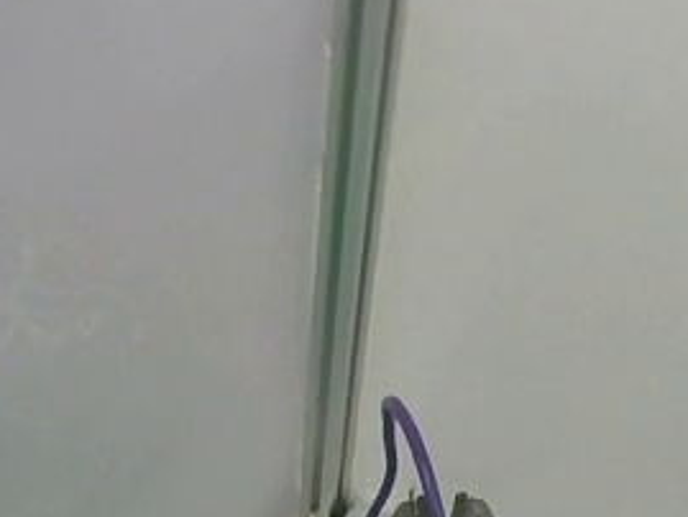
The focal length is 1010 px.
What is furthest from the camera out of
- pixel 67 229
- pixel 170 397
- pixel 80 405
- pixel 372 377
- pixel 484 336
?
pixel 372 377

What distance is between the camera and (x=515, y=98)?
1.888ft

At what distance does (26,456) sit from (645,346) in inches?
13.92

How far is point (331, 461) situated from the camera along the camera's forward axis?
793 millimetres

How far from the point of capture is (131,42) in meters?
0.453

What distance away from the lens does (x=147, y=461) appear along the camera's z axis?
1.944 ft

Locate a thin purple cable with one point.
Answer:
[415,454]

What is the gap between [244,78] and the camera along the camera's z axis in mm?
533

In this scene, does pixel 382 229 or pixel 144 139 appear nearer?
pixel 144 139

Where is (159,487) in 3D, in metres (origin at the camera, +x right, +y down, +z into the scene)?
(-0.112, 0.141, 0.616)

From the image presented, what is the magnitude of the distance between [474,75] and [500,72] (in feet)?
0.054

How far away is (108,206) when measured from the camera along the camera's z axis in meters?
0.480

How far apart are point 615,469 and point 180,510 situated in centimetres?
29.0

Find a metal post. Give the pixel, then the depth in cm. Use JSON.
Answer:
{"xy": [359, 142], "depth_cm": 62.3}

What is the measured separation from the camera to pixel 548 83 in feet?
1.833

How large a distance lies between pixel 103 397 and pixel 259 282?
13.1cm

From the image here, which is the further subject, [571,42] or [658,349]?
[658,349]

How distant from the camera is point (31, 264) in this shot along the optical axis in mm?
452

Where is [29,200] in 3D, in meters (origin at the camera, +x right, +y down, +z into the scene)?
(-0.128, -0.022, 0.437)
